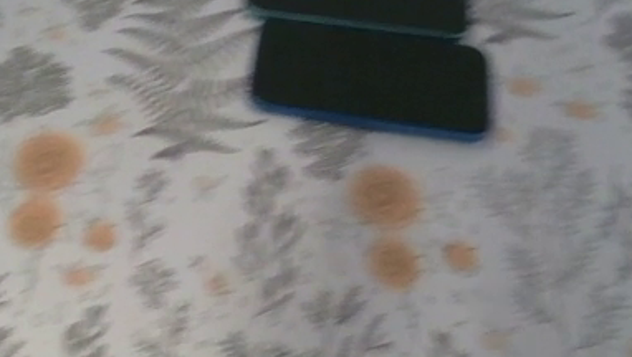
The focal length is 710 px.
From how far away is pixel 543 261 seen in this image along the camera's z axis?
0.422 meters

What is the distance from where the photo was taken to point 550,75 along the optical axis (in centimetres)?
49.2

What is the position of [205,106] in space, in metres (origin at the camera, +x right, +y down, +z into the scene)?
(-0.068, -0.044, 0.435)

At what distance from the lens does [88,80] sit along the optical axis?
0.430m

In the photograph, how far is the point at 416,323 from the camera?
38.9 cm

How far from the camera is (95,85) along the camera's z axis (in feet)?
1.407

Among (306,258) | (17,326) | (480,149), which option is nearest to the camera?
(17,326)

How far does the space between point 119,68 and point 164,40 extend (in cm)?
3.6

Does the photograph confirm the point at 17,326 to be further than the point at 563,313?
No

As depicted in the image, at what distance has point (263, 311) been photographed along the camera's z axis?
37.6cm

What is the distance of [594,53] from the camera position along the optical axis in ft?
1.666

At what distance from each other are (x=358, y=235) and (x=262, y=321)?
7.6cm

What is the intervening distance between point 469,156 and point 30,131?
26.2cm

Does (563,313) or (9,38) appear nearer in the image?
(563,313)

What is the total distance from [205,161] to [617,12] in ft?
0.995

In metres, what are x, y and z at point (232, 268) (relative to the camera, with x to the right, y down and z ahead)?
(-0.046, 0.049, 0.385)

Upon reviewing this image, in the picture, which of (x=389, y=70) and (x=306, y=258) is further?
(x=389, y=70)

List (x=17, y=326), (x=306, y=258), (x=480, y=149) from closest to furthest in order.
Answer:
1. (x=17, y=326)
2. (x=306, y=258)
3. (x=480, y=149)

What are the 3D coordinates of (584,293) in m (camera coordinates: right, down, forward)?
(0.143, 0.064, 0.416)

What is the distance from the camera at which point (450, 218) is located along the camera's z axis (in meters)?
0.425

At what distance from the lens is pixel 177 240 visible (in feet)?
1.272

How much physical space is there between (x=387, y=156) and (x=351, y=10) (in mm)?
107

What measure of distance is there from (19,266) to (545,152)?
12.44 inches
